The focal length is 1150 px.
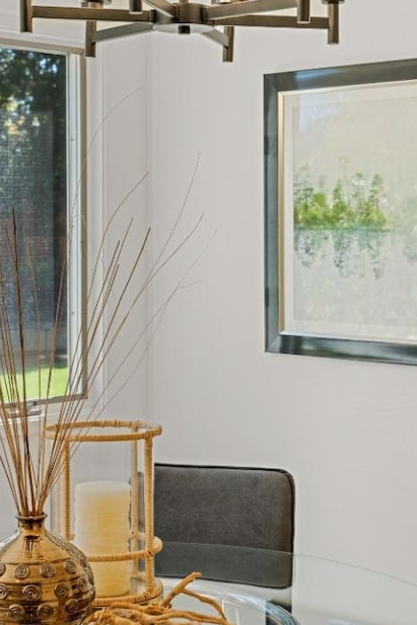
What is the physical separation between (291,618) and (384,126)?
6.04ft

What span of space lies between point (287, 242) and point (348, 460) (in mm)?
753

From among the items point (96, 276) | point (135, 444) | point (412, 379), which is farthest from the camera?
point (96, 276)

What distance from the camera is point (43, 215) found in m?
4.13

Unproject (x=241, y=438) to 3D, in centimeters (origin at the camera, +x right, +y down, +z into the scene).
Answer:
(12, 44, 410)

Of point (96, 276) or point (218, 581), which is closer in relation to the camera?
point (218, 581)

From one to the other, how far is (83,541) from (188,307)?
206 centimetres

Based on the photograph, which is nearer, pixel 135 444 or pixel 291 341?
pixel 135 444

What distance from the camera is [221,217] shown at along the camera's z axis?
4.13 m

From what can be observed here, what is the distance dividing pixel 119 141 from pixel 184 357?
0.84 meters

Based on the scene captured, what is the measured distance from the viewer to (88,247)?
4250 millimetres

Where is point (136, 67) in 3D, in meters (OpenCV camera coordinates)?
(-0.27, -0.93, 4.33)

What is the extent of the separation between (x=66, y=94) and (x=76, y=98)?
42mm

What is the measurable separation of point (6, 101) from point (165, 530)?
1.72 meters

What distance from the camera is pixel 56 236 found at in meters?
4.18

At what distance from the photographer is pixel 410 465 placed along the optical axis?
11.8ft

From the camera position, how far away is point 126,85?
4.30 m

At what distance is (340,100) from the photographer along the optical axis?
146 inches

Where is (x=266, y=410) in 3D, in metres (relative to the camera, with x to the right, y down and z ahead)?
(0.20, 0.34, 4.02)

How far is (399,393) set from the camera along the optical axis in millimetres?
3629

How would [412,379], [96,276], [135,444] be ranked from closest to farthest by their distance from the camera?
[135,444]
[412,379]
[96,276]

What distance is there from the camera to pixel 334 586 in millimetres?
2490

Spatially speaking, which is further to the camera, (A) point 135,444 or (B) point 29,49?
(B) point 29,49
